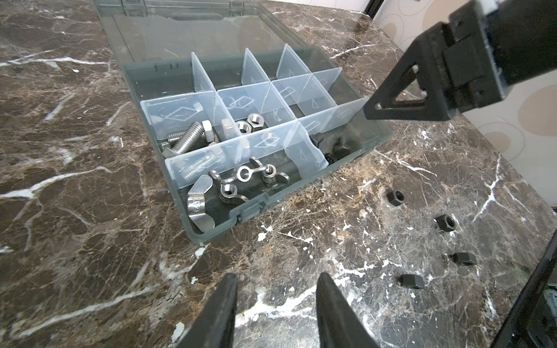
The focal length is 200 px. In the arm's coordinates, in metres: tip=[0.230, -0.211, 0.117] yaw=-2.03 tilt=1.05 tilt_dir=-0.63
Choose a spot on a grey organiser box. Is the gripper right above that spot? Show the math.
Grey organiser box: pixel (213, 62)
Going straight down, the gripper lands at: (242, 293)
Offset right in the picture ≈ -0.067 m
Offset up in the picture ≈ 0.246 m
Picture right, in the arm's axes = (cos(yaw), sin(yaw)) = (cos(-2.03), sin(-2.03)) = (-0.443, -0.896)
Picture up, in the arm's axes = (-sin(yaw), cos(yaw)) = (0.896, -0.443)
Move = offset right × picture right + offset up × picture up = -0.067 × (-0.443, -0.896) + 0.246 × (0.896, -0.443) = (0.250, -0.049) m
Target = tip + move = (0.230, -0.211) + (0.250, -0.049) = (0.480, -0.260) m
Distance to move = √(0.250² + (-0.049)²) = 0.255 m
Lined up (within 0.02 m)? 0.255 ≥ 0.02, so no
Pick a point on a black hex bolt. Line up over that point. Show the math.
Black hex bolt: pixel (447, 225)
Going straight down, the gripper lands at: (242, 293)
Offset right in the picture ≈ 0.293 m
Offset up in the picture ≈ 0.082 m
Picture right, in the arm's axes = (cos(yaw), sin(yaw)) = (cos(-2.03), sin(-2.03)) = (-0.443, -0.896)
Picture up, in the arm's axes = (-sin(yaw), cos(yaw)) = (0.896, -0.443)
Move = offset right × picture right + offset up × picture up = 0.293 × (-0.443, -0.896) + 0.082 × (0.896, -0.443) = (-0.056, -0.299) m
Target = tip + move = (0.230, -0.211) + (-0.056, -0.299) = (0.174, -0.510) m
Distance to move = √((-0.056)² + (-0.299)²) = 0.304 m
Lined up to begin with (within 0.02 m)? 0.304 ≥ 0.02, so no
